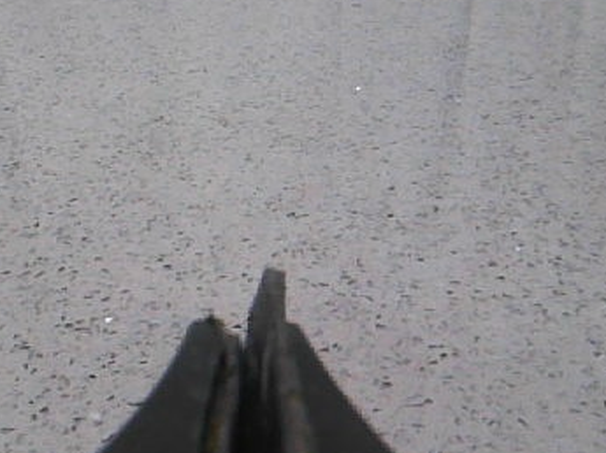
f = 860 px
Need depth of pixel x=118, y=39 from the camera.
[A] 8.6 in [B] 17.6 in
[B]

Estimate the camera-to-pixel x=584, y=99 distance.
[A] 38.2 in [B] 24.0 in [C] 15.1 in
[C]

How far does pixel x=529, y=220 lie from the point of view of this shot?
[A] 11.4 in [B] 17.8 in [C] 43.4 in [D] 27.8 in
[A]

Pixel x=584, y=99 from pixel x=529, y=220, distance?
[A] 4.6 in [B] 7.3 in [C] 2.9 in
[A]

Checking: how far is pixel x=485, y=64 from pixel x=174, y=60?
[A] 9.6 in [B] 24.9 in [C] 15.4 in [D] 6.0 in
[D]

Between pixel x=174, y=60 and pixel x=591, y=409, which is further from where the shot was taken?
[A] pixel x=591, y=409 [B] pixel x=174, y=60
[B]

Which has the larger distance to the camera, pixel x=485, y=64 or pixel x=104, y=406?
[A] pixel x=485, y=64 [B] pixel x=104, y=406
[A]

